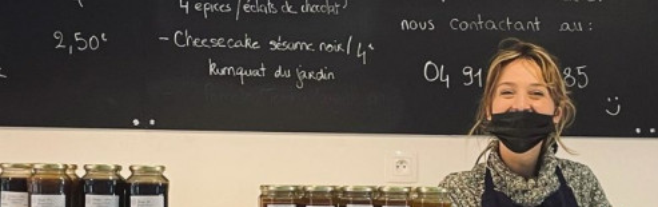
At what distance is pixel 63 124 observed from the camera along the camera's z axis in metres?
4.13

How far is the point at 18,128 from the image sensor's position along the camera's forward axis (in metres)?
4.16

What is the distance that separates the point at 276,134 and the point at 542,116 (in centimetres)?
94

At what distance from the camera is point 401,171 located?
14.0 feet

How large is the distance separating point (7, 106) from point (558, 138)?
1.92 meters

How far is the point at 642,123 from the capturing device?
4335mm

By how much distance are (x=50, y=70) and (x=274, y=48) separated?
0.77m

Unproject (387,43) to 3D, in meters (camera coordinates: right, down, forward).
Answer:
(0.20, -0.21, 4.23)

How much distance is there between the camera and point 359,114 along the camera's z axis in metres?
4.22

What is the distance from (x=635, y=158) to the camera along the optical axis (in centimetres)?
440

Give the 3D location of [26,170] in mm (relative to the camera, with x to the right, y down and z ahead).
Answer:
(-660, 145, 2640)

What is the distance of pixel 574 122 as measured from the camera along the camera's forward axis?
4.32 metres

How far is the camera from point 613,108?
432cm

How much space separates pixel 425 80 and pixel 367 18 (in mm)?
296

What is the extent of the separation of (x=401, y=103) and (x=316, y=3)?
45 centimetres

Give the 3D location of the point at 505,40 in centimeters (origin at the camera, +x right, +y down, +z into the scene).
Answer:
(62, -22, 429)

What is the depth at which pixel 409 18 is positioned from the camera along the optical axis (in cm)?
424

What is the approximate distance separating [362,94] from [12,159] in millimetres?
1233
